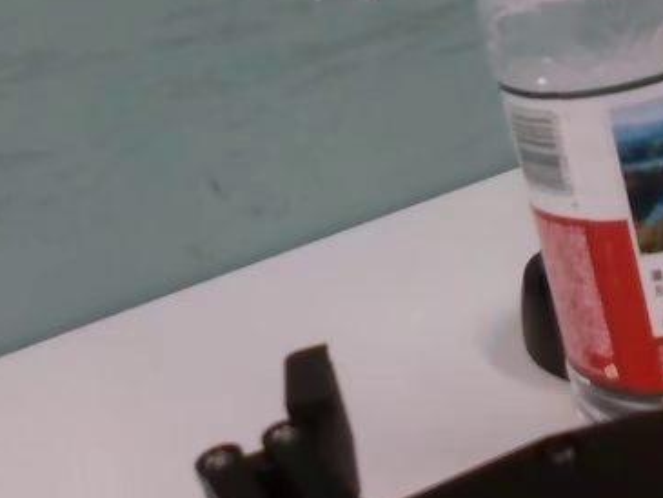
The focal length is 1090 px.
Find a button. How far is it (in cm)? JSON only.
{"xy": [538, 311], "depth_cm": 39.9}
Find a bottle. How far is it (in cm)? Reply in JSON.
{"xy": [616, 57], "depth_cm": 27.8}
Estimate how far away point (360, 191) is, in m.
0.599
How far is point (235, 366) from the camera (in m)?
0.473
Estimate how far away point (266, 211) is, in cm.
58.3
